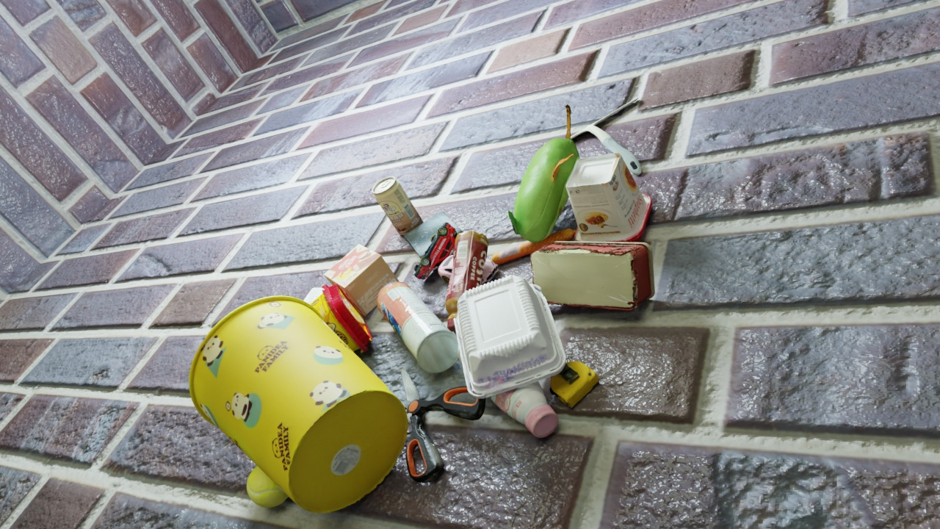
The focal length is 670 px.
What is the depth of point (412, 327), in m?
1.062
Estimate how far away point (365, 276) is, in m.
1.242
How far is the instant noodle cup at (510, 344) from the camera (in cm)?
91.7
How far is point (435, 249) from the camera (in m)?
1.230
